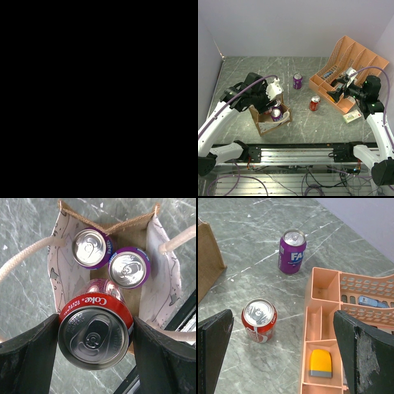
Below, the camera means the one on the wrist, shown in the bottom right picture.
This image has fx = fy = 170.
1. Would moving the gripper 4 cm in its pointing direction leave it still before the red can seen at [259, 319]?
Yes.
2. sideways move needed to align with the red can seen at [259, 319]? Answer in a sentence.
That's 5 cm to the left.
